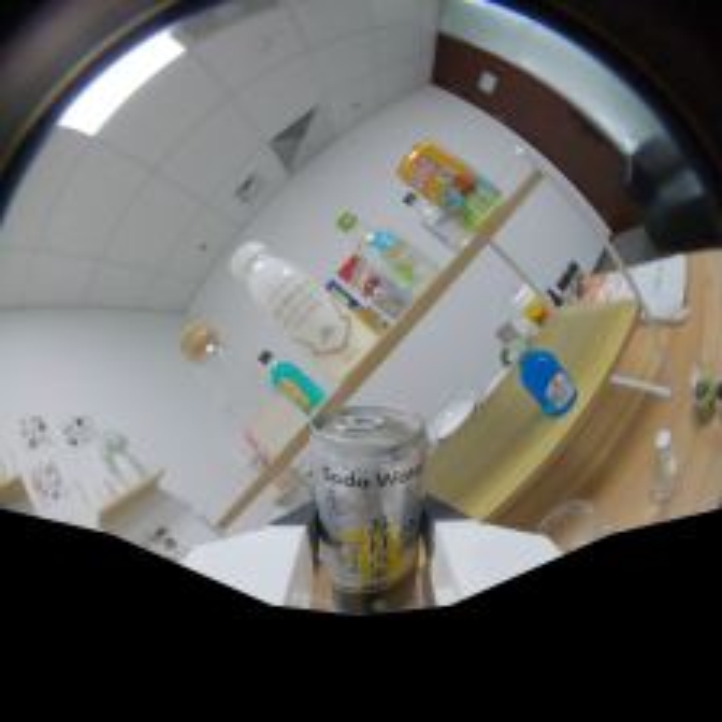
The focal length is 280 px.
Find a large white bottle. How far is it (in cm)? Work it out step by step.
Pixel: (336, 340)
Opposite edges: (281, 324), (319, 284)
Span in the image = sqrt((319 - 281)^2 + (324 - 284)^2) = 55 px
Real span ≈ 4.4 cm
Depth = focal length * real span / span in the image = 280 * 4.4 / 55 = 22.4 cm
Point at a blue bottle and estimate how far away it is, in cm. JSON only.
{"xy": [288, 378], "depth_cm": 33.7}
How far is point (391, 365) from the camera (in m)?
2.055
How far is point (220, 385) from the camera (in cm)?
23.0
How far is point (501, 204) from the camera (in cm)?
19.0
